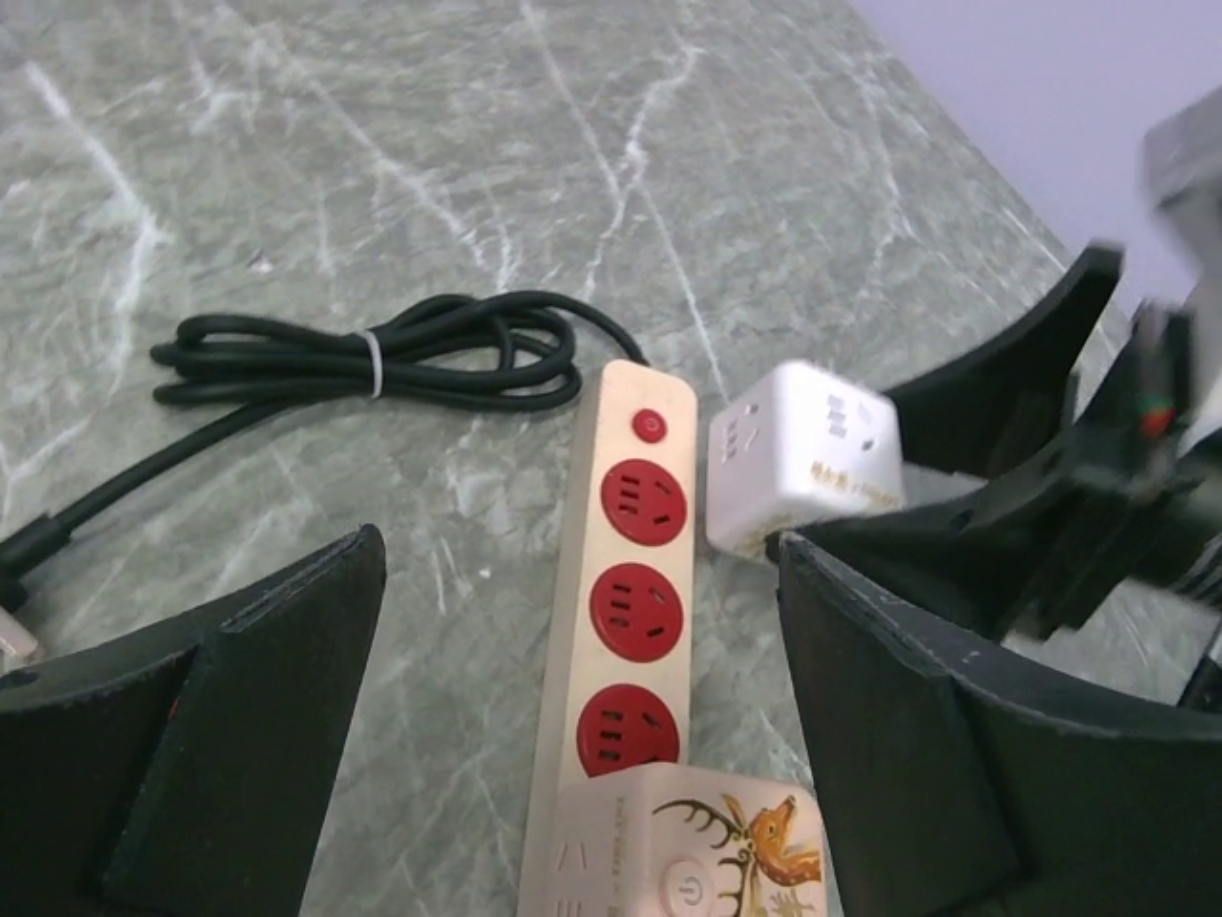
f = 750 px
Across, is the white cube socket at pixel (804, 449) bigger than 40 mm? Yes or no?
Yes.
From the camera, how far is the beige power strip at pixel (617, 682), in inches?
About 10.0 in from the camera.
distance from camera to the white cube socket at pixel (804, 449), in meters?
The camera is 0.266 m from the white cube socket at pixel (804, 449).
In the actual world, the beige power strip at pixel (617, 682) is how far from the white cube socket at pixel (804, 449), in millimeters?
roughly 104 mm
